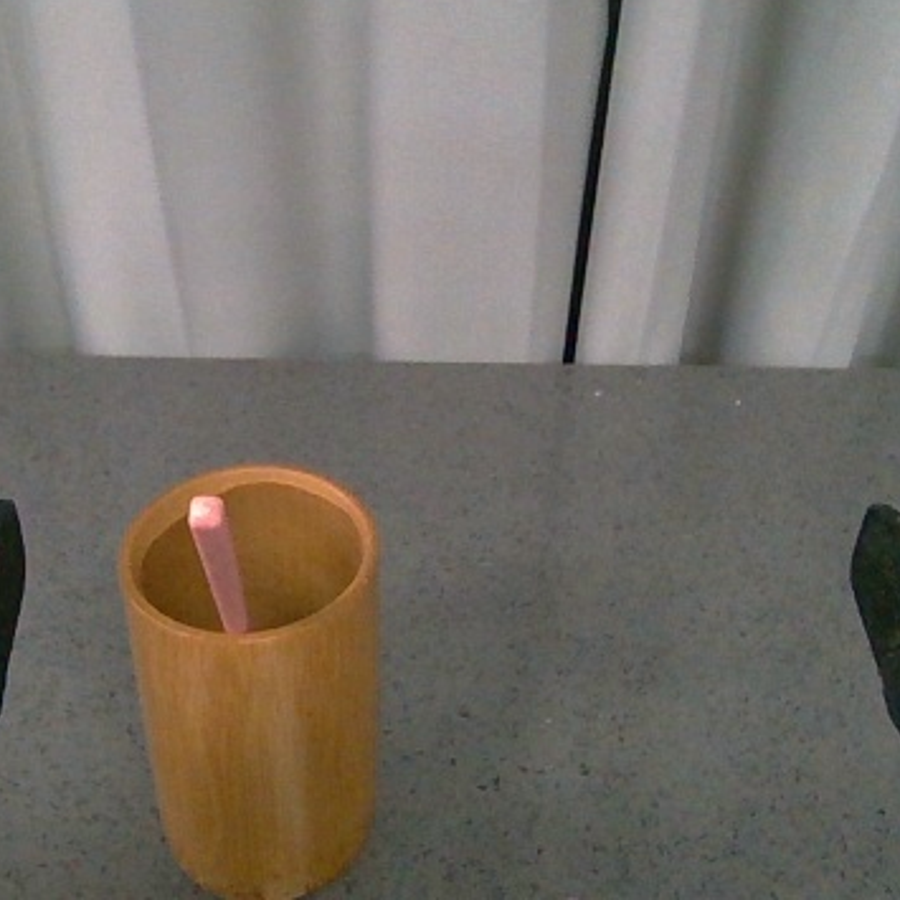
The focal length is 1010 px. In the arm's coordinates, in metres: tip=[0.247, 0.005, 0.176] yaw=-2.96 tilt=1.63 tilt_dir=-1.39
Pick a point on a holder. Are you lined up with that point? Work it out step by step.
Holder: pixel (254, 690)
Spot straight below the gripper: below the picture
Error right in the picture ≈ -0.037 m
Error up in the picture ≈ 0.131 m
Picture right, in the arm's axes = (cos(yaw), sin(yaw)) = (cos(-2.96), sin(-2.96)) = (-0.984, -0.181)
Picture up, in the arm's axes = (-sin(yaw), cos(yaw)) = (0.181, -0.984)
Move = error right · picture right + error up · picture up = -0.037 · (-0.984, -0.181) + 0.131 · (0.181, -0.984) = (0.060, -0.122) m
Target = tip + move = (0.247, 0.005) + (0.060, -0.122) = (0.307, -0.117) m
Distance to move = √(0.060² + (-0.122)²) = 0.136 m
Lined up (within 0.02 m)? 0.136 ≥ 0.02, so no
